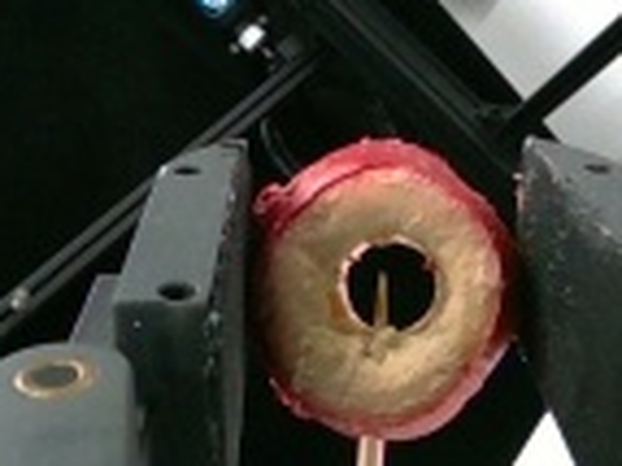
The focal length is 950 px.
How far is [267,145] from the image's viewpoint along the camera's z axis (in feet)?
4.87

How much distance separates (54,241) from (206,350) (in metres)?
1.27

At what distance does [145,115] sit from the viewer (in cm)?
141.8

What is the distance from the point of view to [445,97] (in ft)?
4.73

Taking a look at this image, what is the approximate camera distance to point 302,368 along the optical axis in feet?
0.31

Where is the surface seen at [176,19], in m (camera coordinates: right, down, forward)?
(-0.216, -0.342, 1.491)

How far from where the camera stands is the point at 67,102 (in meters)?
1.37

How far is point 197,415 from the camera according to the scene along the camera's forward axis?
0.244 ft

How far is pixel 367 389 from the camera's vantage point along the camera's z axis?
0.305 ft

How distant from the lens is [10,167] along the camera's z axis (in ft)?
4.29

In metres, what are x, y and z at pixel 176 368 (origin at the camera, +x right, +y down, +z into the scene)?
(-0.010, 0.010, 0.073)

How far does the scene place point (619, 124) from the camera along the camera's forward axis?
1745 millimetres

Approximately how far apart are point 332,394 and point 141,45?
1.42 metres

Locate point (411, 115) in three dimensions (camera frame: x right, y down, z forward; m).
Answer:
(0.155, -0.184, 1.461)
